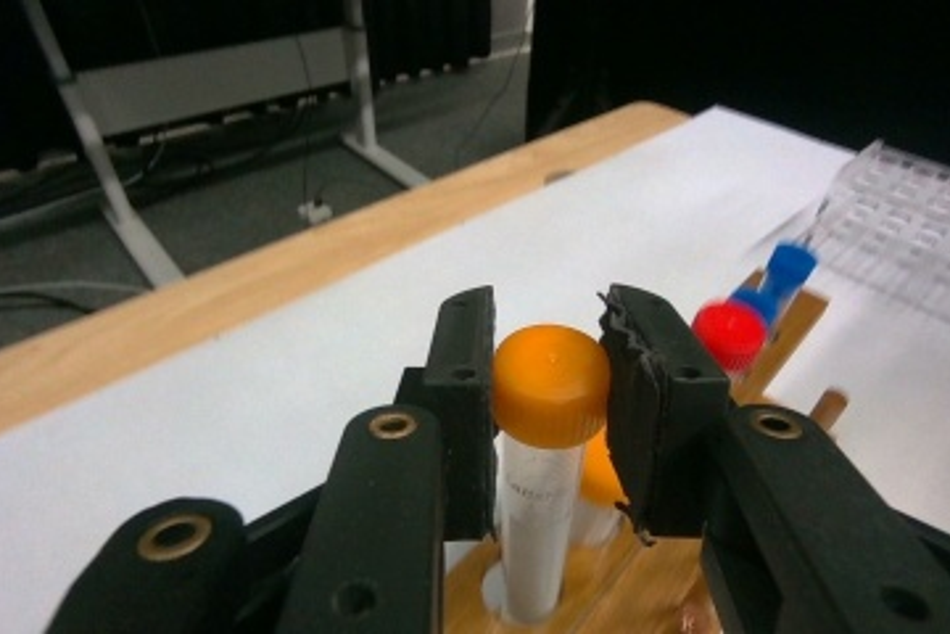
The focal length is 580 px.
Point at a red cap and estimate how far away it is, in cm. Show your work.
Pixel: (732, 331)
Edges: (707, 307), (755, 356)
Apparent size = sqrt((755 - 707)^2 + (356 - 307)^2) = 69 px
Physical size: about 2.0 cm
Distance = focal length * physical size / apparent size = 580 * 2.0 / 69 = 16.8 cm
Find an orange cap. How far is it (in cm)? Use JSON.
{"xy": [529, 400], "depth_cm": 9.3}
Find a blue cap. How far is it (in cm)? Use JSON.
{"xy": [792, 260], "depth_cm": 21.7}
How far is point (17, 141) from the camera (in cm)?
163.0
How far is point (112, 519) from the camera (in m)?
0.25
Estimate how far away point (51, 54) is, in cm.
121.5
